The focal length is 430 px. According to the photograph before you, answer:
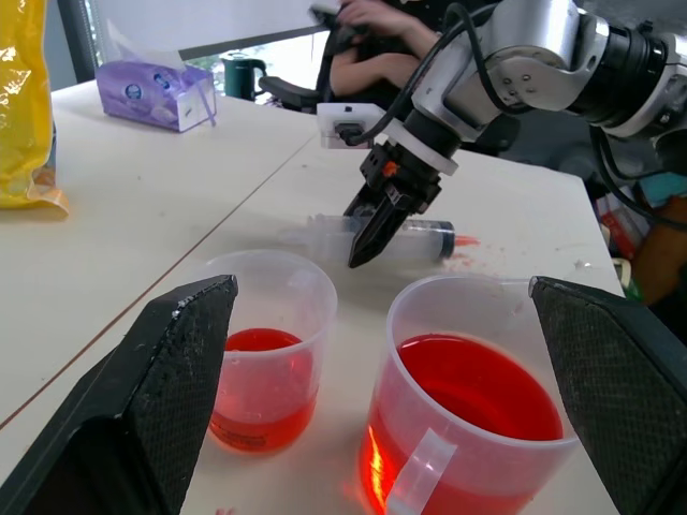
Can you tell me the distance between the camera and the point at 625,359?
6.8cm

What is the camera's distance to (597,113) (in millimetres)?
282

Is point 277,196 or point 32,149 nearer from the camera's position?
point 32,149

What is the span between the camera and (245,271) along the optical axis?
23.8 centimetres

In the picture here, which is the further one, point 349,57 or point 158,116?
point 349,57

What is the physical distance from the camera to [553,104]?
0.282 m

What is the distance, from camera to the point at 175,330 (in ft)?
0.228

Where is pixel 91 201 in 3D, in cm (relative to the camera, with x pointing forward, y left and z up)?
(40.5, 23.9, 5.7)

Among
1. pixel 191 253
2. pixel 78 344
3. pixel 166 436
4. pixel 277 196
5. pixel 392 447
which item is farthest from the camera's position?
pixel 277 196

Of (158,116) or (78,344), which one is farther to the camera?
(158,116)

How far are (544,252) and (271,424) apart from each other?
34.7 centimetres

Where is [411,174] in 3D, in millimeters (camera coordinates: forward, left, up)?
(325, -54, 66)

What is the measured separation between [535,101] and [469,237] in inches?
6.97

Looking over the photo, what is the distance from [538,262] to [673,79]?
19.9 cm

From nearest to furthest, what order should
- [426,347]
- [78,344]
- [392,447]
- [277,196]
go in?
[392,447]
[426,347]
[78,344]
[277,196]

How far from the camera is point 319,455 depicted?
0.236 metres

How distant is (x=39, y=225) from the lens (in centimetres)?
36.4

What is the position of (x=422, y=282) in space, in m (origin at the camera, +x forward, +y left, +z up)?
(0.202, -0.039, -0.011)

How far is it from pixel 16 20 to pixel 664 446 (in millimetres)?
475

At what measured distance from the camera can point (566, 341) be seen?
8.6 cm

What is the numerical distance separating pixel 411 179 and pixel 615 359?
268mm

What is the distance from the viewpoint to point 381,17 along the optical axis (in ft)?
2.790
